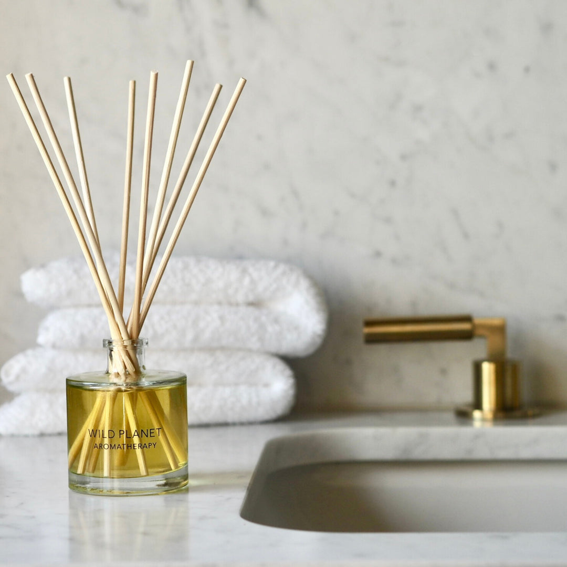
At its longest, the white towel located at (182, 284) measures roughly 0.224 meters.
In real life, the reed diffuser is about 0.233 meters long.
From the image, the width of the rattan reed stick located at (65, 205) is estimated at 0.004 meters.
